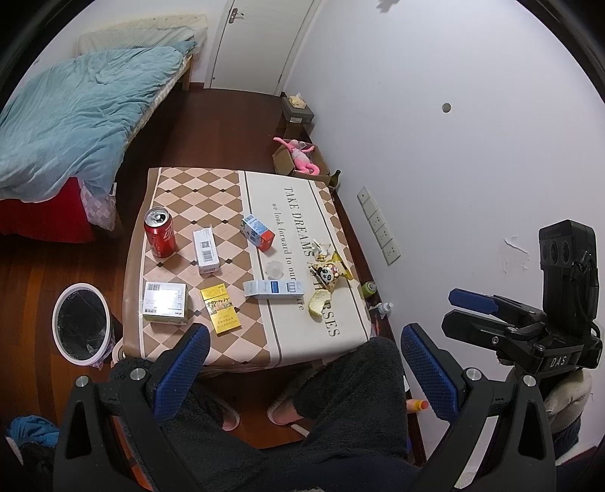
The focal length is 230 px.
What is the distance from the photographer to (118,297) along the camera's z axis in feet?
2.373

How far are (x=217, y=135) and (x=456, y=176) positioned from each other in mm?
1586

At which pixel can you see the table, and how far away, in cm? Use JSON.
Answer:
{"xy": [287, 340], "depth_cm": 47.8}

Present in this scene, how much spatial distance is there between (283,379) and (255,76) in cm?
284.4

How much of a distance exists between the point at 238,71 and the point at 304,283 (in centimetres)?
261.5

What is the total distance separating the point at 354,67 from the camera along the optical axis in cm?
114.1

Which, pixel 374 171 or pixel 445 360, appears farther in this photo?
pixel 374 171

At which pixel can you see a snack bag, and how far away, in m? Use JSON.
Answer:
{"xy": [331, 272], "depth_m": 0.563}

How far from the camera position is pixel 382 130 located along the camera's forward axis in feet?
3.376

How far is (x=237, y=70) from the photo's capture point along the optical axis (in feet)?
6.206

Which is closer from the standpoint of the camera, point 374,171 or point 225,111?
point 374,171

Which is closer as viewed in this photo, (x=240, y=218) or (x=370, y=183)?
(x=240, y=218)

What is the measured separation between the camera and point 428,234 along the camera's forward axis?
0.851m

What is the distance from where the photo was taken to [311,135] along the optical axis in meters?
1.700

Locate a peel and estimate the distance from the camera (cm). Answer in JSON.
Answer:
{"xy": [320, 301], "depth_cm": 54.6}

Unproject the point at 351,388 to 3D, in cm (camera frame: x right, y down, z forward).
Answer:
(9.7, 27.2, 42.0)

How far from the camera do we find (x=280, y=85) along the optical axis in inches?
86.86

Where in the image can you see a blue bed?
(76,113)

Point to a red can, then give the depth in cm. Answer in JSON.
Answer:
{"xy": [161, 232], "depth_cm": 39.6}

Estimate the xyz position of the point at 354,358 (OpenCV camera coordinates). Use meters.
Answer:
(0.111, 0.228, 0.478)

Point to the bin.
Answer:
[83, 325]

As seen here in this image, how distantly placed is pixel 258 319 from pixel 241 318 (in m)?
0.038

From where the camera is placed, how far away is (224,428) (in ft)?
1.926
